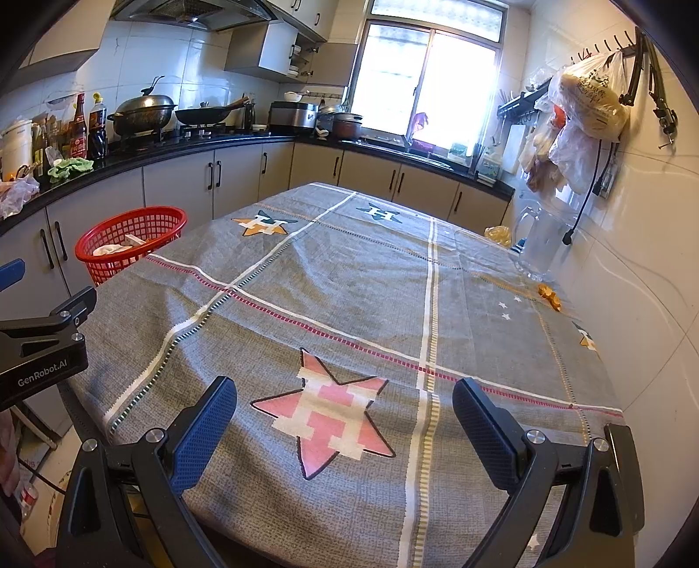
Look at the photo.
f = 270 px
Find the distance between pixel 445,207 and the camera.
148.5 centimetres.
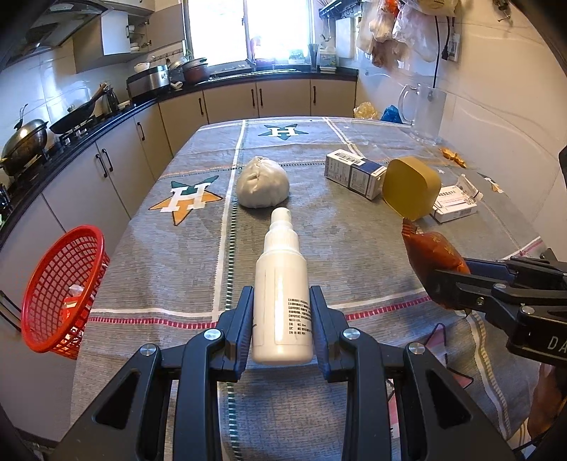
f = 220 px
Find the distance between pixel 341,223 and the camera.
22.3 centimetres.
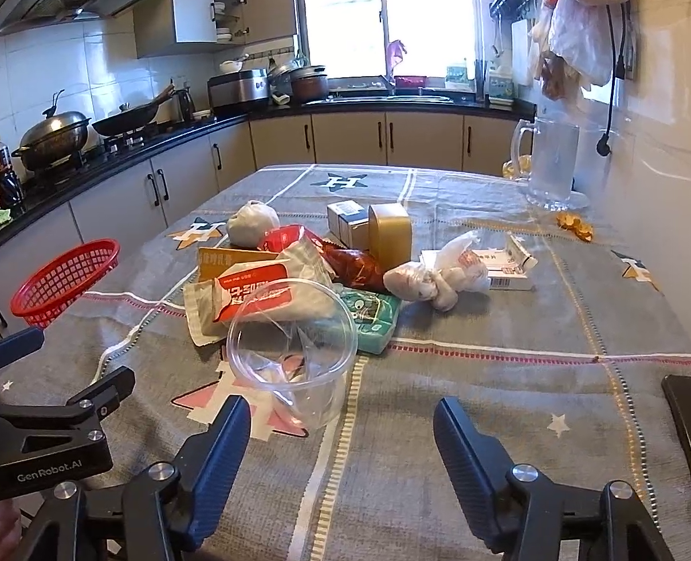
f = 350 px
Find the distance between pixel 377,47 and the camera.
185.4 centimetres.
